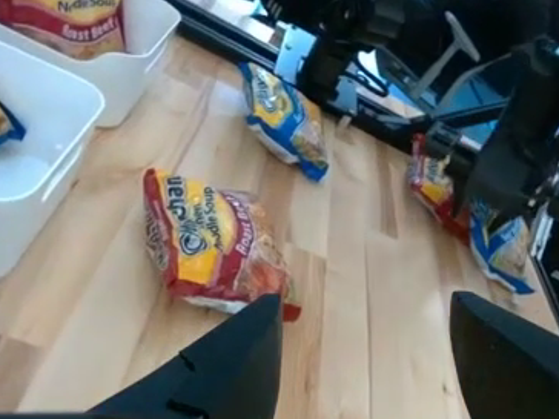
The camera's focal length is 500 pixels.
The extra depth of point (334, 134) over point (46, 367) is 39 cm.
Relative to the camera, point (487, 323) sits at a depth of 8 cm.
The estimated distance from point (252, 410) to point (487, 323) is 4 cm.
In the depth comparison of point (214, 227) and point (366, 209), the closer one is point (214, 227).
The distance separating point (223, 283) and point (334, 134) is roughly 38 cm.
For point (252, 410) versus point (223, 283), the deeper object is point (223, 283).
